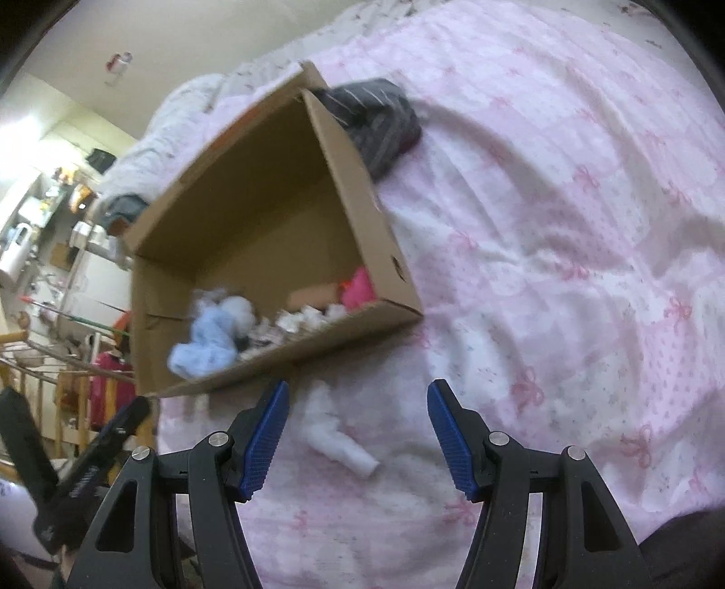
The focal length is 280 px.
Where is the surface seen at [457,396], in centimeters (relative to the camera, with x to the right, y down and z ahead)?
(5.8, 4.8, 15.3)

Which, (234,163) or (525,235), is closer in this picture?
(525,235)

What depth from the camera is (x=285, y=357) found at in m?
0.178

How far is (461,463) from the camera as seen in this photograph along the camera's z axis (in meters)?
0.073

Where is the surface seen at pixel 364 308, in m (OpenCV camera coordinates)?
(0.002, -0.003, 0.123)

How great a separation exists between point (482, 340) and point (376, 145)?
20.5 centimetres

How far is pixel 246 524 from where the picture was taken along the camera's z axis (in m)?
0.194

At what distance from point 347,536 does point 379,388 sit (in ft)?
0.385

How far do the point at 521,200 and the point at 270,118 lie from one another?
0.210 metres

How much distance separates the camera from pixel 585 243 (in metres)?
0.141

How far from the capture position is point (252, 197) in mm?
259

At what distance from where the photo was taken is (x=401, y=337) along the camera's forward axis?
197mm

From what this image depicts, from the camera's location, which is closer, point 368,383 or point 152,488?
point 152,488

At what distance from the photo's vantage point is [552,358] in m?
0.129

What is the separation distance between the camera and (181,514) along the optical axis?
233 mm

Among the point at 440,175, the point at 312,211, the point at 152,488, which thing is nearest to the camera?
the point at 152,488

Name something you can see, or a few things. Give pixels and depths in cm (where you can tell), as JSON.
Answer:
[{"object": "light blue plush toy", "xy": [209, 340], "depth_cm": 23.4}, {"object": "open cardboard box", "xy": [363, 204]}, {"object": "dark striped garment", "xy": [381, 120], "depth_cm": 22.3}, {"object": "pink toy", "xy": [360, 288], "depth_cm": 19.2}]

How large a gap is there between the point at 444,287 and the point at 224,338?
198 millimetres
